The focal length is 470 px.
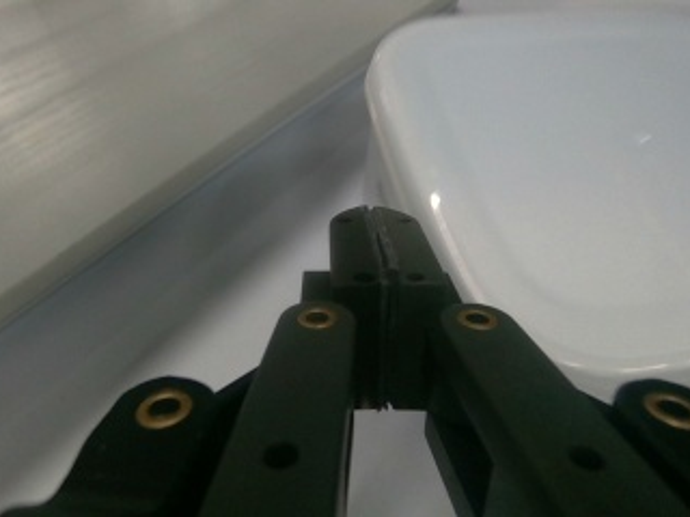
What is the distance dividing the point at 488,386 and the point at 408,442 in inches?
3.15

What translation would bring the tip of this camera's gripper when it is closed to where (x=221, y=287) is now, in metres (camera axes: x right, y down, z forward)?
(-0.050, 0.008, 0.044)

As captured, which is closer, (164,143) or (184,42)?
(164,143)

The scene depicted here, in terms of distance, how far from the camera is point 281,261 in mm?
164

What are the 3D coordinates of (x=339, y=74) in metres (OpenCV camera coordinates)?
(-0.002, -0.081, 0.204)

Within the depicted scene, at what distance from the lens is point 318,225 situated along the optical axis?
0.174 metres

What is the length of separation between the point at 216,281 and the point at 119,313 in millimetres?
32

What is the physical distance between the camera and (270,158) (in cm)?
19.0

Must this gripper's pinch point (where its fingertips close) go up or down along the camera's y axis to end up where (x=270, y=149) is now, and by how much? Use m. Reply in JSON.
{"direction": "up", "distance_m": 0.047}

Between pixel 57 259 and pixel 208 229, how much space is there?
0.049 m

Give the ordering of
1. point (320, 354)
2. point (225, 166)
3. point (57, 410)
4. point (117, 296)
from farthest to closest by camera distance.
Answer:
point (225, 166)
point (117, 296)
point (57, 410)
point (320, 354)

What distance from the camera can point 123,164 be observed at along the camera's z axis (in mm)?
160

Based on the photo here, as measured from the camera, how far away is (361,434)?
13.4 centimetres

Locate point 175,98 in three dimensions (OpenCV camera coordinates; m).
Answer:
(-0.066, -0.063, 0.181)

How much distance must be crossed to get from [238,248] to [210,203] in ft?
0.077

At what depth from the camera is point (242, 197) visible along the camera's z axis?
0.178 metres

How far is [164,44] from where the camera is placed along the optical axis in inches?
7.89

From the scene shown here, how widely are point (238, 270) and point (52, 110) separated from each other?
9.5 cm

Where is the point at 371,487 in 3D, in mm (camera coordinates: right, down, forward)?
(7, 62, 126)

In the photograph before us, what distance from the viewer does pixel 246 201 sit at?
17.7 cm

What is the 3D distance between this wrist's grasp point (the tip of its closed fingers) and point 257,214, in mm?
77

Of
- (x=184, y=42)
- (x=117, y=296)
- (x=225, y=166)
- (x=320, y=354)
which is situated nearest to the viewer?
(x=320, y=354)

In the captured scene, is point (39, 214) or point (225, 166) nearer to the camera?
point (39, 214)

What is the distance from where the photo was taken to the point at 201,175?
0.552ft

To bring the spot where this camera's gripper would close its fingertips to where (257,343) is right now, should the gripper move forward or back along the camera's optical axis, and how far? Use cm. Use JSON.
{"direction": "forward", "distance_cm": 3.5}

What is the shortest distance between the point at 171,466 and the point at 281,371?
0.019 m

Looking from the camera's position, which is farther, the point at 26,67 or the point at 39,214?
the point at 26,67
